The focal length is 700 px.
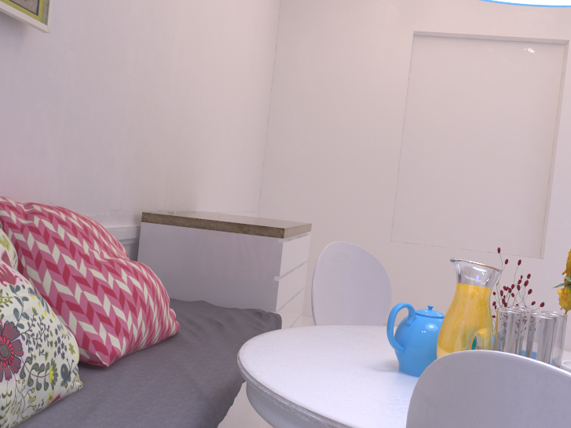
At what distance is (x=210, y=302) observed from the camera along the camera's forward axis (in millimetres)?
3074

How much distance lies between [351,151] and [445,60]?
1.11 m

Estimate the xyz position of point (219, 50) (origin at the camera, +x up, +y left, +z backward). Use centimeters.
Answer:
(100, 41, -427)

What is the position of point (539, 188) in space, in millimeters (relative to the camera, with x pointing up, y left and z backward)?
(209, -2108, -5876)

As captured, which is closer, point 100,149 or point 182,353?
point 182,353

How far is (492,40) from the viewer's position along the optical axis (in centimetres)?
592

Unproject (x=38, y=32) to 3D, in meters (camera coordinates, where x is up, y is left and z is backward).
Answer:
(0.57, 0.77, -2.15)

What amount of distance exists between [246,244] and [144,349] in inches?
41.8

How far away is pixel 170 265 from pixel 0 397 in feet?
6.20

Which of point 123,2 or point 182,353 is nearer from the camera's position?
point 182,353

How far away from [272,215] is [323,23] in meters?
1.70

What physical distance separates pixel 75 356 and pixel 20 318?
208mm

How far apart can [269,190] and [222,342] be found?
12.6 feet

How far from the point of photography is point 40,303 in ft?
4.67

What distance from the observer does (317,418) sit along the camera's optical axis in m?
1.14

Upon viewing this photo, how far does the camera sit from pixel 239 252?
3.05 meters

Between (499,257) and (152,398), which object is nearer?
(152,398)

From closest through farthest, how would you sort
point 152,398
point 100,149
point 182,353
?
point 152,398 → point 182,353 → point 100,149

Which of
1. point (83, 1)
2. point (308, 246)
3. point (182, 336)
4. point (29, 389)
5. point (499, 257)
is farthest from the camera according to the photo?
point (499, 257)

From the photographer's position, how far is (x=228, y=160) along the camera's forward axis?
4794 mm

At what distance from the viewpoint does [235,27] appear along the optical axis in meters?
4.59

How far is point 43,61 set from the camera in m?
2.21

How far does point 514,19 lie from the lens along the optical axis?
5.76m
